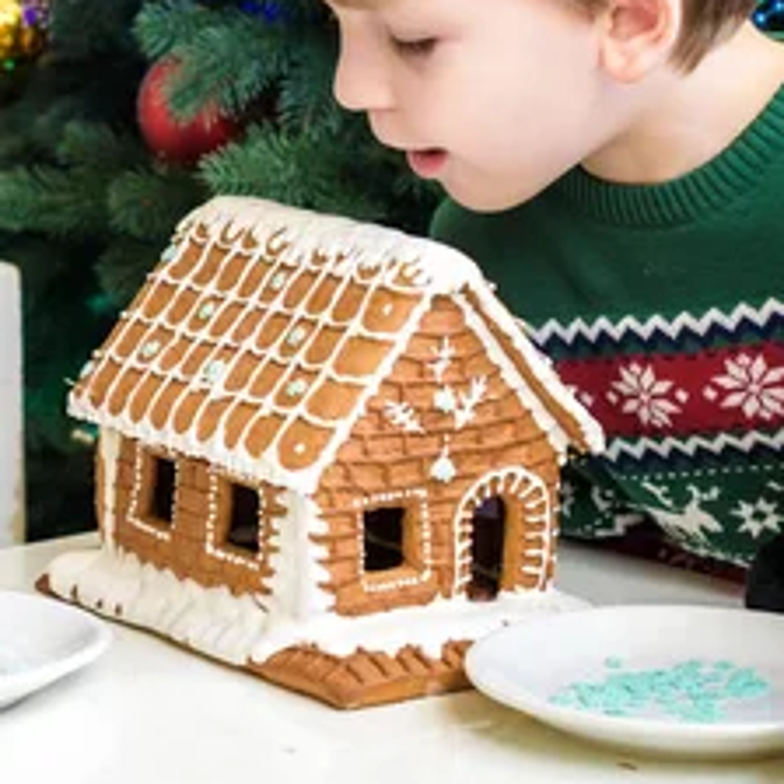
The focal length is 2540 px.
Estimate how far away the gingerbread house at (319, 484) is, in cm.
104.7
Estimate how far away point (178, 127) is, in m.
1.908
